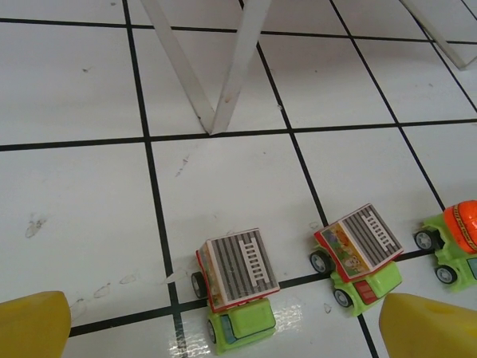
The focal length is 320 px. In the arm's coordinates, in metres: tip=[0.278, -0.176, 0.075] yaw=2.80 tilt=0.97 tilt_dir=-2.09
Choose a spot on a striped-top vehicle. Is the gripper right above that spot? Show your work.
Striped-top vehicle: at (357, 250)
Where the gripper would land: (187, 327)
Gap right in the picture ≈ 0.074 m
Gap up in the picture ≈ 0.033 m
Picture right, in the arm's axes = (cos(yaw), sin(yaw)) = (cos(2.80), sin(2.80)) = (-0.942, 0.335)
Picture up, in the arm's axes = (-sin(yaw), cos(yaw)) = (-0.335, -0.942)
Move = gap right × picture right + gap up × picture up = 0.074 × (-0.942, 0.335) + 0.033 × (-0.335, -0.942) = (-0.081, -0.006) m
New position = tip + move = (0.278, -0.176) + (-0.081, -0.006) = (0.197, -0.182) m
Length of the move = √((-0.081)² + (-0.006)²) = 0.081 m
Lined up (within 0.02 m)? 0.081 ≥ 0.02, so no
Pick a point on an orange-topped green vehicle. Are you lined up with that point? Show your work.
Orange-topped green vehicle: at (447, 233)
Where the gripper would land: (187, 327)
Gap right in the picture ≈ 0.153 m
Gap up in the picture ≈ 0.054 m
Picture right, in the arm's axes = (cos(yaw), sin(yaw)) = (cos(2.80), sin(2.80)) = (-0.942, 0.335)
Picture up, in the arm's axes = (-sin(yaw), cos(yaw)) = (-0.335, -0.942)
Move = gap right × picture right + gap up × picture up = 0.153 × (-0.942, 0.335) + 0.054 × (-0.335, -0.942) = (-0.162, 0.000) m
New position = tip + move = (0.278, -0.176) + (-0.162, 0.000) = (0.116, -0.176) m
Length of the move = √((-0.162)² + 0.000²) = 0.162 m
Lined up (within 0.02 m)? 0.162 ≥ 0.02, so no
